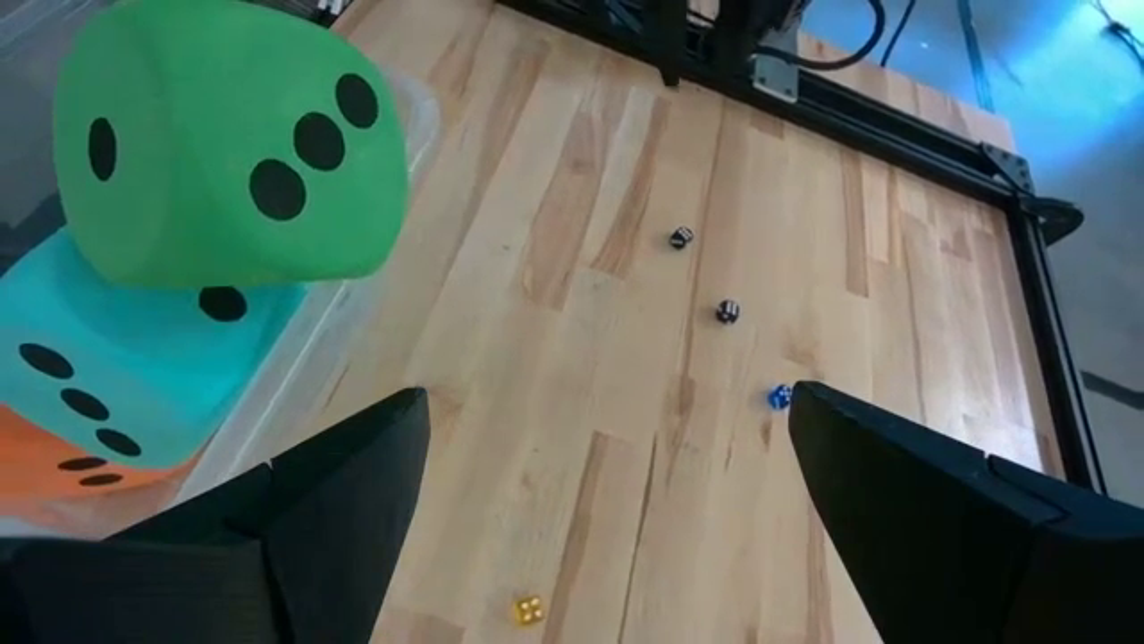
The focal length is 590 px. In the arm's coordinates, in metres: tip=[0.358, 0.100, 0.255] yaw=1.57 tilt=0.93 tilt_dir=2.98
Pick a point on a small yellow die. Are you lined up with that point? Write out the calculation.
Small yellow die: pixel (529, 614)
Going straight down, the gripper lands at: (490, 593)
Offset right in the picture ≈ 0.022 m
Offset up in the picture ≈ -0.010 m
Picture right, in the arm's axes = (cos(yaw), sin(yaw)) = (cos(1.57), sin(1.57)) = (0.001, 1.000)
Picture up, in the arm's axes = (-sin(yaw), cos(yaw)) = (-1.000, 0.001)
Move = offset right × picture right + offset up × picture up = 0.022 × (0.001, 1.000) + (-0.010) × (-1.000, 0.001) = (0.010, 0.022) m
Target = tip + move = (0.358, 0.100) + (0.010, 0.022) = (0.368, 0.122) m
Length of the move = √(0.010² + 0.022²) = 0.024 m
Lined up (within 0.02 m)? 0.024 ≥ 0.02, so no
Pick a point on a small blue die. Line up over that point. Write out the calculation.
Small blue die: pixel (776, 399)
Going straight down, the gripper lands at: (490, 593)
Offset right in the picture ≈ 0.207 m
Offset up in the picture ≈ 0.139 m
Picture right, in the arm's axes = (cos(yaw), sin(yaw)) = (cos(1.57), sin(1.57)) = (0.001, 1.000)
Picture up, in the arm's axes = (-sin(yaw), cos(yaw)) = (-1.000, 0.001)
Move = offset right × picture right + offset up × picture up = 0.207 × (0.001, 1.000) + 0.139 × (-1.000, 0.001) = (-0.139, 0.207) m
Target = tip + move = (0.358, 0.100) + (-0.139, 0.207) = (0.219, 0.307) m
Length of the move = √((-0.139)² + 0.207²) = 0.249 m
Lined up to begin with (within 0.02 m)? 0.249 ≥ 0.02, so no
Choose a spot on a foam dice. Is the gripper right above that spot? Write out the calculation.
Foam dice: pixel (233, 170)
Going straight down, the gripper lands at: (490, 593)
Offset right in the picture ≈ -0.094 m
Offset up in the picture ≈ 0.068 m
Picture right, in the arm's axes = (cos(yaw), sin(yaw)) = (cos(1.57), sin(1.57)) = (0.001, 1.000)
Picture up, in the arm's axes = (-sin(yaw), cos(yaw)) = (-1.000, 0.001)
Move = offset right × picture right + offset up × picture up = -0.094 × (0.001, 1.000) + 0.068 × (-1.000, 0.001) = (-0.068, -0.094) m
Target = tip + move = (0.358, 0.100) + (-0.068, -0.094) = (0.290, 0.006) m
Length of the move = √((-0.068)² + (-0.094)²) = 0.116 m
Lined up (within 0.02 m)? 0.116 ≥ 0.02, so no
